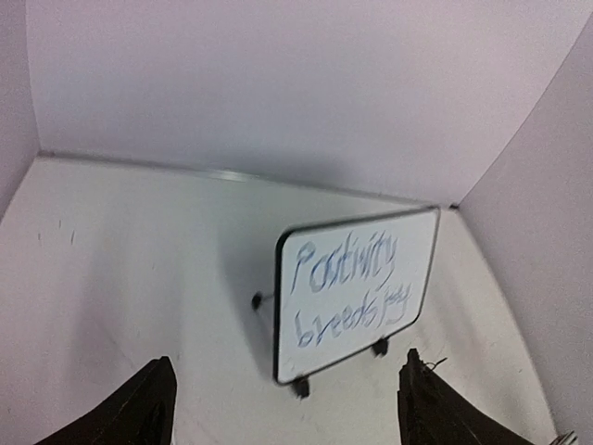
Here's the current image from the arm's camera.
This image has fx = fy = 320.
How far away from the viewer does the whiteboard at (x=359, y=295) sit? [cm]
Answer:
40.0 cm
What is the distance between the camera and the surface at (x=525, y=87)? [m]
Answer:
0.579 m
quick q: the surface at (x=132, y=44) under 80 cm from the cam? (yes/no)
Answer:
Yes
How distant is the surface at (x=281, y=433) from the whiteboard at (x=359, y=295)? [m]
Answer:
0.213 m
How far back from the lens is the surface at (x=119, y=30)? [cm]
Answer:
41.8 cm
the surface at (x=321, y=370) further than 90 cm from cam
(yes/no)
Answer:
No
